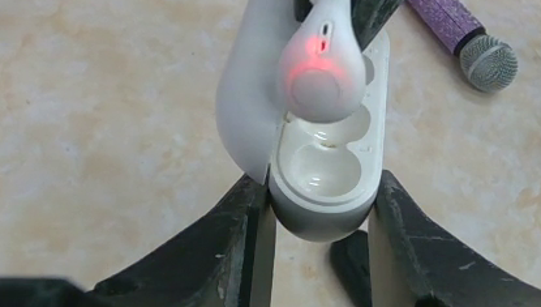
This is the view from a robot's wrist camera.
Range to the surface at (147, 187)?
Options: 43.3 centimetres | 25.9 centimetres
43.3 centimetres

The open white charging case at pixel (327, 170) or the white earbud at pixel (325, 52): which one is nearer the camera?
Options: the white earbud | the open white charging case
the white earbud

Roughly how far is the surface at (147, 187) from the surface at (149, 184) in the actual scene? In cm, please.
0.2 centimetres

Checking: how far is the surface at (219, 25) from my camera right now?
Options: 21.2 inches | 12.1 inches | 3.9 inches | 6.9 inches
21.2 inches

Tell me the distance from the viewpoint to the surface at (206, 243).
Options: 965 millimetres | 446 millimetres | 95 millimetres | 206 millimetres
95 millimetres

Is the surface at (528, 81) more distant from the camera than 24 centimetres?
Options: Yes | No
Yes

